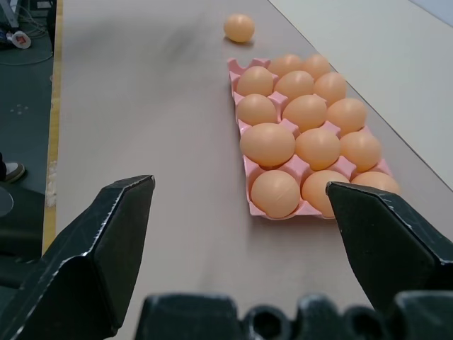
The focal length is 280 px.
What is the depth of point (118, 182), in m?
0.084
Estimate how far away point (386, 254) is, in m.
0.070
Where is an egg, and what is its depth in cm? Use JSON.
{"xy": [274, 194], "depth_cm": 21.5}
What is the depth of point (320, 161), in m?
0.249
